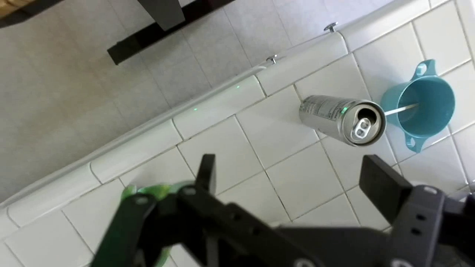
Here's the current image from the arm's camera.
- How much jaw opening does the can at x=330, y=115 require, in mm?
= 56
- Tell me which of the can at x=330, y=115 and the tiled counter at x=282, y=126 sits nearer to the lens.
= can
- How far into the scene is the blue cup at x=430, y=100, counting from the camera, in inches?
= 17.4
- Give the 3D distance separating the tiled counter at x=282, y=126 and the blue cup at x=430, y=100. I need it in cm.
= 24.2
